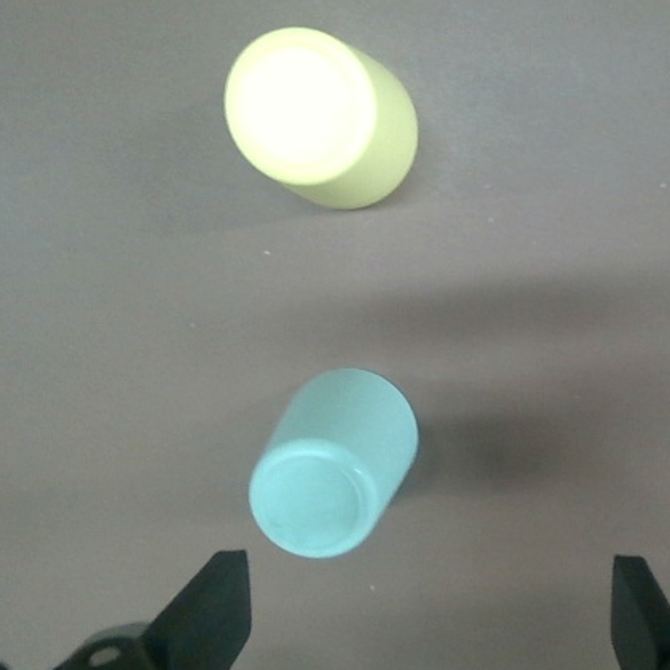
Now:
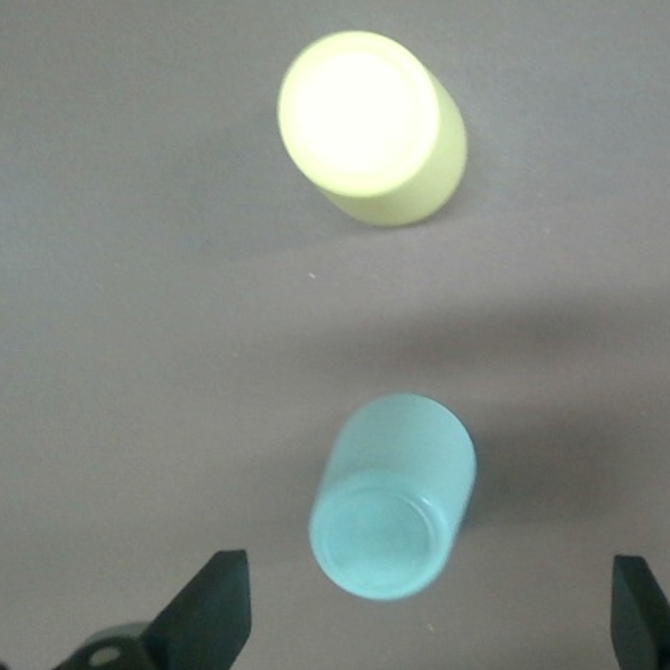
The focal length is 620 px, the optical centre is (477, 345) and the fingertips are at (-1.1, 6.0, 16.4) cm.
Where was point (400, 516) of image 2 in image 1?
[333, 483]
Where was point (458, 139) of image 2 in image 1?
[404, 130]
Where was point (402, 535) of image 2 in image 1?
[334, 500]
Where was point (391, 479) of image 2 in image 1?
[327, 448]
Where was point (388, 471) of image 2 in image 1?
[325, 441]
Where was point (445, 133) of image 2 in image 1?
[384, 125]
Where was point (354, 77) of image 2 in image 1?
[294, 72]
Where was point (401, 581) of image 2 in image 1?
[331, 541]
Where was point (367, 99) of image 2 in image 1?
[306, 94]
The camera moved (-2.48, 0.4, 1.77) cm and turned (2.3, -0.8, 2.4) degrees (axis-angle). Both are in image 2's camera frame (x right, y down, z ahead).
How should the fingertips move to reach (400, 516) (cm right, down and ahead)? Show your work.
Same point in image 1: (333, 483)
Lens distortion: small
With the camera's turn undone = (333, 483) rotated by (-2.3, 0.8, -2.4) degrees = (347, 515)
Parallax in x = 347 - 400 = -53 px
Pixels from centre = 347 - 477 = -130 px
Depth = (focal length × move right - pixels from centre × move ahead) / parallax = (620 × (-2.48) - (-130) × 1.77) / (-53) = (-1537.6 - (-230.1)) / (-53) = -1307.5 / (-53) = 24.7 cm
Right of the camera = (x - centre x) × depth / focal length = (400 - 477) × 24.7 / 620 = -3.1 cm
Down from the camera = (y - centre y) × depth / focal length = (516 - 345) × 24.7 / 620 = 6.8 cm
Offset = (right, down, depth) - fingertips = (-3.1, 6.8, 24.7) - (-1.1, 6.0, 16.4) = (-2.0, 0.8, 8.3) cm
Between the fingers? no
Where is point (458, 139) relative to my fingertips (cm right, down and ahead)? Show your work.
Same point in image 1: (404, 130)
Lens distortion: small
With the camera's turn undone = (404, 130) rotated by (-2.3, 0.8, -2.4) degrees = (405, 161)
Parallax in x = 405 - 458 = -53 px
Pixels from centre = 405 - 477 = -72 px
Depth = (focal length × move right - pixels from centre × move ahead) / parallax = (620 × (-2.48) - (-72) × 1.77) / (-53) = (-1537.6 - (-127.44)) / (-53) = -1410.16 / (-53) = 26.6 cm
Right of the camera = (x - centre x) × depth / focal length = (458 - 477) × 26.6 / 620 = -0.8 cm
Down from the camera = (y - centre y) × depth / focal length = (139 - 345) × 26.6 / 620 = -8.8 cm
Offset = (right, down, depth) - fingertips = (-0.8, -8.8, 26.6) - (-1.1, 6.0, 16.4) = (0.3, -14.8, 10.2) cm
Between the fingers? no
